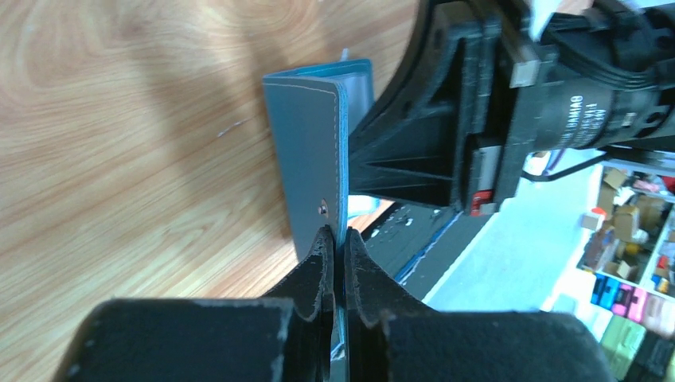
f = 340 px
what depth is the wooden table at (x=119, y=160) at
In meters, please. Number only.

0.143

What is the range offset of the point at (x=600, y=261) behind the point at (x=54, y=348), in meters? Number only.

3.463

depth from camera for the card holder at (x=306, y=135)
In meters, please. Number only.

0.139

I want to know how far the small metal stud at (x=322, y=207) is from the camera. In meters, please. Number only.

0.142

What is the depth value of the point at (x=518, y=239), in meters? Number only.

0.496

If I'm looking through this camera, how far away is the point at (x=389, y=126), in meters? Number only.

0.159

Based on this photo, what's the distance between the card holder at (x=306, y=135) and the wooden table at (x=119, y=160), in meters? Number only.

0.080

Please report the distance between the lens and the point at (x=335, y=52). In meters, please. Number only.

0.202

